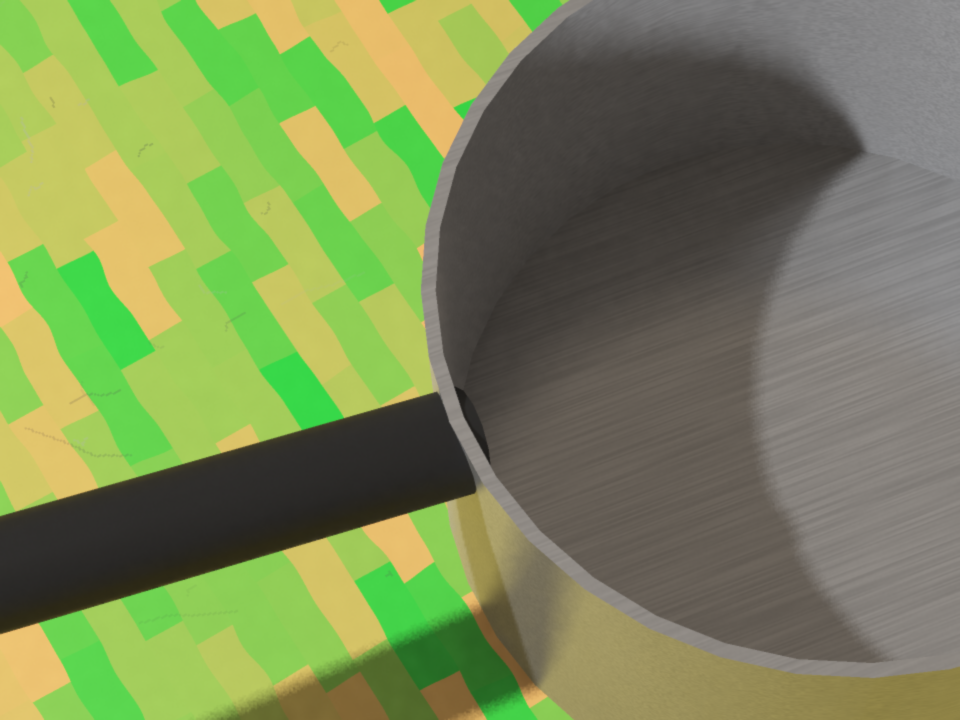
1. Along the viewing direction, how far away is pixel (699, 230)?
approximately 74.8 cm
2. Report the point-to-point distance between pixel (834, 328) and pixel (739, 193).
approximately 4.1 cm
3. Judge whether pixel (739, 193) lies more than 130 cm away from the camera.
no
